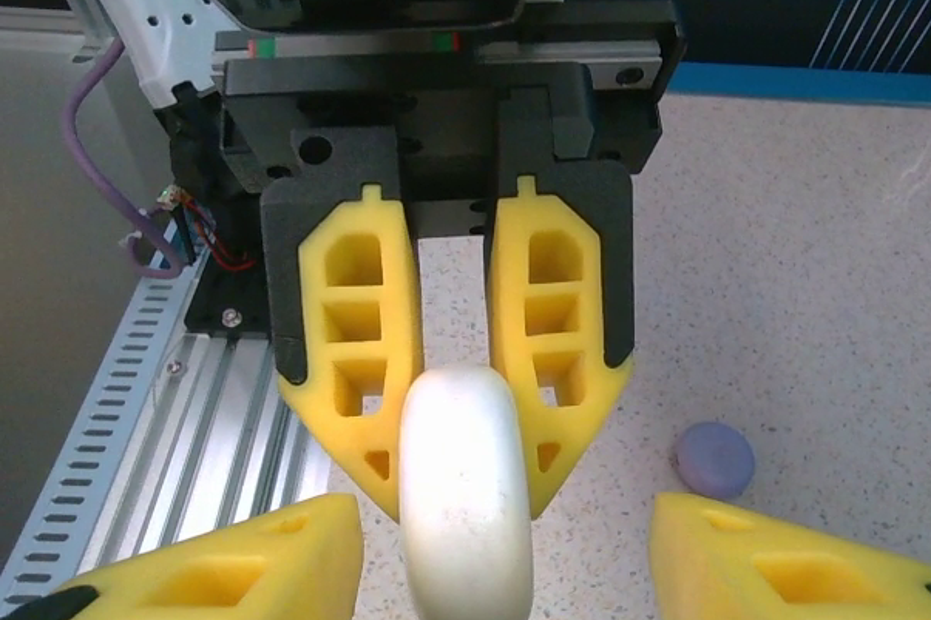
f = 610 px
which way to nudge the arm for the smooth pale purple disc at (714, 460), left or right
Right

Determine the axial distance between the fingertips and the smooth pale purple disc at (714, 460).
About 22.8 centimeters

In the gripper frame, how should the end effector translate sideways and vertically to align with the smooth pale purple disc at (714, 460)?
Right 13.4 centimeters; down 18.6 centimeters

